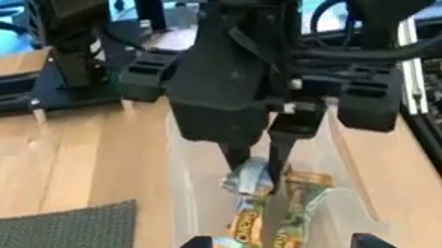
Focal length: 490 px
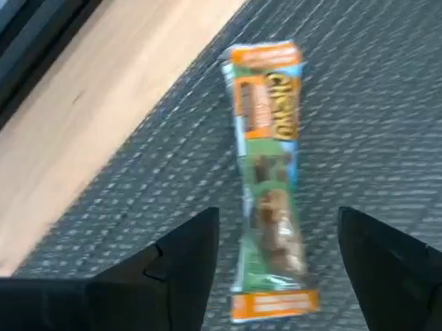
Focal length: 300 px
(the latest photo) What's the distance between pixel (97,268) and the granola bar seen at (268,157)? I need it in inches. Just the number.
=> 4.2
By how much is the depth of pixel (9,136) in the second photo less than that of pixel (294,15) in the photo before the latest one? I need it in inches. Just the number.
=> 5.4
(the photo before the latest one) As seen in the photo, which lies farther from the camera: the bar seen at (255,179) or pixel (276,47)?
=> bar seen at (255,179)
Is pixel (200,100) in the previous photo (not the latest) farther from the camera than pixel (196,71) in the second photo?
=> yes
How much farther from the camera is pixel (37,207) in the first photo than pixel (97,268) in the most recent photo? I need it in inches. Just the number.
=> 12.3
